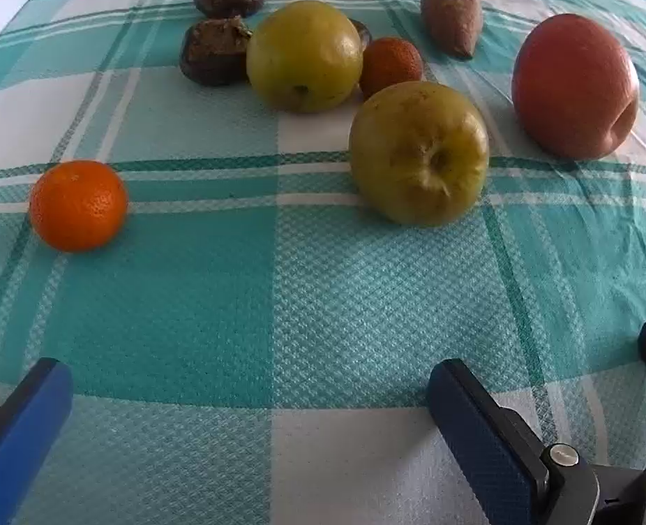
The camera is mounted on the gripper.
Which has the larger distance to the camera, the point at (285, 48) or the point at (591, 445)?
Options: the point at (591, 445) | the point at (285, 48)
the point at (285, 48)
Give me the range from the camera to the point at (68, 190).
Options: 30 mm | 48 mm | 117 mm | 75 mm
117 mm
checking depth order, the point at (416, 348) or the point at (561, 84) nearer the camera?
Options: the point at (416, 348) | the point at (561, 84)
the point at (416, 348)
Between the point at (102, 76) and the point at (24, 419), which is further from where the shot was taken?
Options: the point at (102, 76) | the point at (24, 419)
the point at (102, 76)
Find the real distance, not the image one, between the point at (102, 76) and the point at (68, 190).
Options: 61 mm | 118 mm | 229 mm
118 mm
